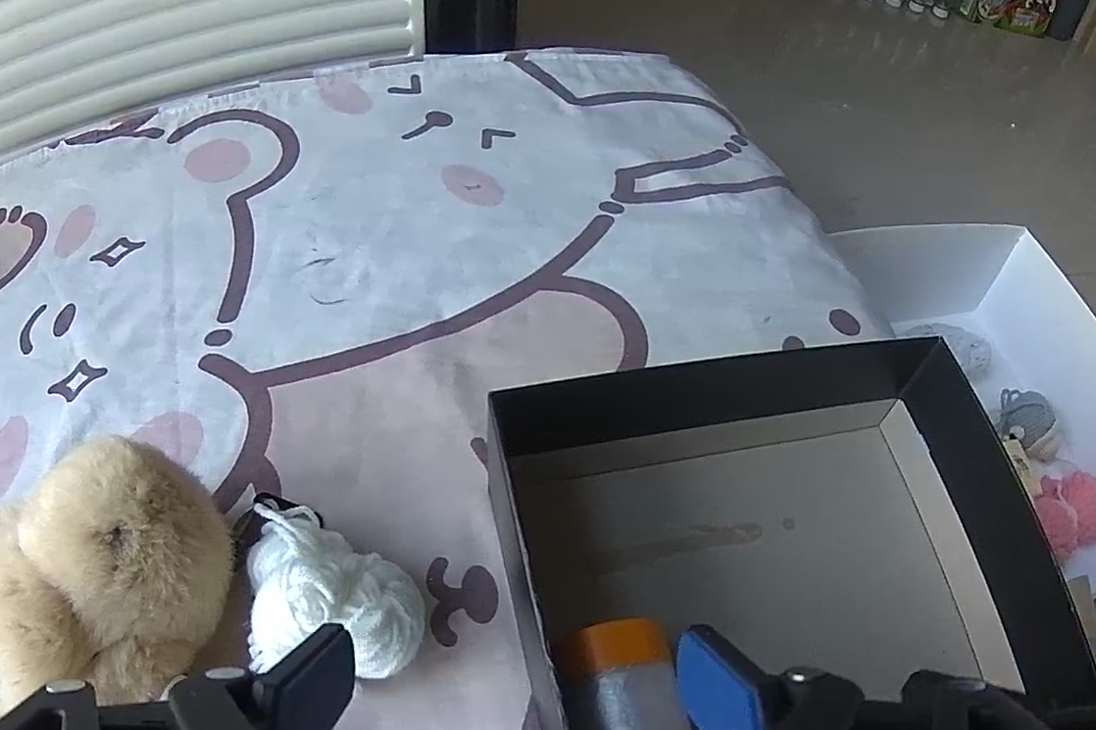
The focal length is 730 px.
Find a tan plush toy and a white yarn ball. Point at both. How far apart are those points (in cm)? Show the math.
Tan plush toy: at (101, 578), depth ≈ 21.2 cm
White yarn ball: at (308, 574), depth ≈ 23.3 cm
Difference across the image ≈ 6.8 cm
Depth difference = 23.3 - 21.2 = 2.1 cm
Straight-line distance = sqrt(difference across the image^2 + depth difference^2) = sqrt(6.8^2 + 2.1^2) = 7.1 cm
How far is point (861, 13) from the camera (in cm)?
103.9
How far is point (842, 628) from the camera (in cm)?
27.9
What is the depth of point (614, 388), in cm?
26.2
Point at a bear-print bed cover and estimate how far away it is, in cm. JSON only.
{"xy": [291, 286], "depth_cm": 36.8}
